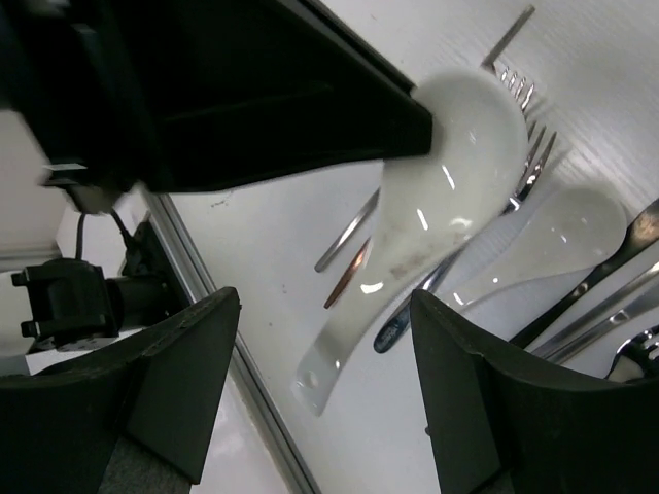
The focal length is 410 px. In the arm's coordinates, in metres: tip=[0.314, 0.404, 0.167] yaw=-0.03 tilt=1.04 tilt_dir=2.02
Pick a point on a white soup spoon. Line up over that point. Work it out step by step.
White soup spoon: pixel (443, 175)
Where the gripper would land: (468, 273)
Gap right in the image ≈ 0.045 m, after correcting for the viewing angle (in raw pixels, the point is left of the landing spot)
Gap up in the image ≈ 0.040 m
Image right, in the arm's axes = (cos(yaw), sin(yaw)) = (cos(-0.03), sin(-0.03)) = (1.000, -0.030)
Image up, in the arm's axes = (-sin(yaw), cos(yaw)) = (0.030, 1.000)
Move = gap right · image right + gap up · image up = 0.045 · (1.000, -0.030) + 0.040 · (0.030, 1.000) = (0.046, 0.039) m
Target = tip + move = (0.314, 0.404) + (0.046, 0.039) = (0.360, 0.443) m
Length of the move = √(0.046² + 0.039²) = 0.060 m
Lined up to begin with (within 0.02 m)? 0.060 ≥ 0.02, so no
